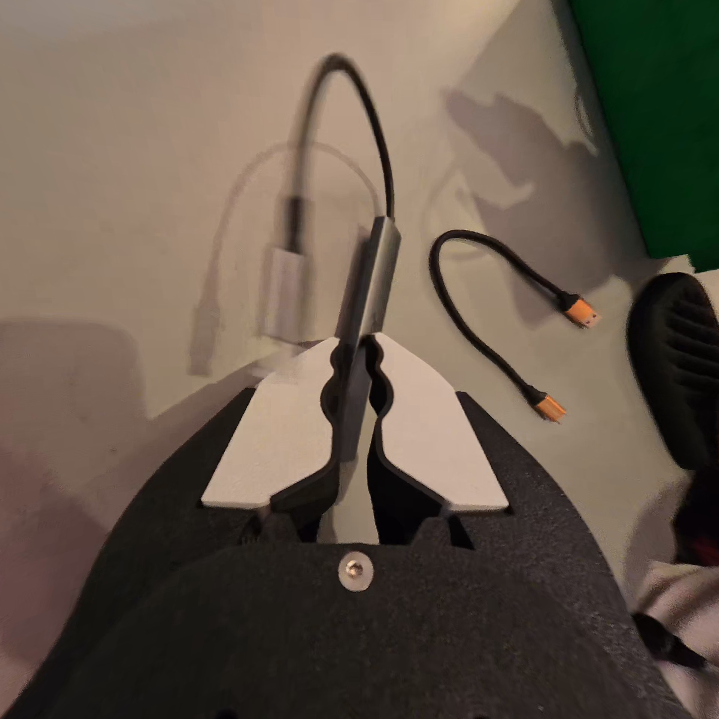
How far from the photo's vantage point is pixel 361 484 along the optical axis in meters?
0.157

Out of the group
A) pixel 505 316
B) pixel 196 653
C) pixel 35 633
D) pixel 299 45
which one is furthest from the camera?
pixel 505 316

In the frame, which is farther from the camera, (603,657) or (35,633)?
(35,633)

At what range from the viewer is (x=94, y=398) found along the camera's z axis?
0.372 feet

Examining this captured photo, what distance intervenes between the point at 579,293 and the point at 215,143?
265 mm

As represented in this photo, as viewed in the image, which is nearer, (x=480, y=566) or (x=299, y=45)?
(x=480, y=566)

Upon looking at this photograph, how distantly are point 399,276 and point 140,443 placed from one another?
0.475 feet

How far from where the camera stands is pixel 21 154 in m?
0.107

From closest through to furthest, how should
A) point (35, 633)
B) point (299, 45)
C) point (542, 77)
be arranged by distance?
point (35, 633) → point (299, 45) → point (542, 77)

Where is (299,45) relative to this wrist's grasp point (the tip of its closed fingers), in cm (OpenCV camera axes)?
(-2.9, -14.9, 0.8)

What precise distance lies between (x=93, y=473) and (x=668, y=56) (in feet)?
1.395

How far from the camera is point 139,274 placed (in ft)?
0.396

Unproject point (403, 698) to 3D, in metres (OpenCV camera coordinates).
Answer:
(0.005, 0.042, 0.038)

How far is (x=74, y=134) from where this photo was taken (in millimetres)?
114

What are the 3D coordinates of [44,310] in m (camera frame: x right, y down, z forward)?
(-0.113, -0.018, 0.108)

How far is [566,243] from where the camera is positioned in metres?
0.235

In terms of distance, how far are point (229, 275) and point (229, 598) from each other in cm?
12.1

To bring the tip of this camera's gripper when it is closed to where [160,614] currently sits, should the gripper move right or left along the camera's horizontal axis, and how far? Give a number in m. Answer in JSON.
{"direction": "left", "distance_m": 0.028}

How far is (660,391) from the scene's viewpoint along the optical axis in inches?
10.26

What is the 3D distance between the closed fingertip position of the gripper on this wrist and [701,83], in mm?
308

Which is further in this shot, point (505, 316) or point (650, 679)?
point (505, 316)

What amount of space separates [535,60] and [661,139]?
11.9 centimetres

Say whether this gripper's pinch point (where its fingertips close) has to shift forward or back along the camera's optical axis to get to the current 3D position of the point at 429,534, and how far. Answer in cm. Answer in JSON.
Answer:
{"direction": "back", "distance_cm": 8.6}

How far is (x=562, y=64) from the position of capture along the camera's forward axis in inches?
9.47

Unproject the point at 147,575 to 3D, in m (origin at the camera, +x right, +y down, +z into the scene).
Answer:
(-0.036, 0.037, 0.052)

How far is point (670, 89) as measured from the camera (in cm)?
22.2

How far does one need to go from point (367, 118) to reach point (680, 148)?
25.4cm
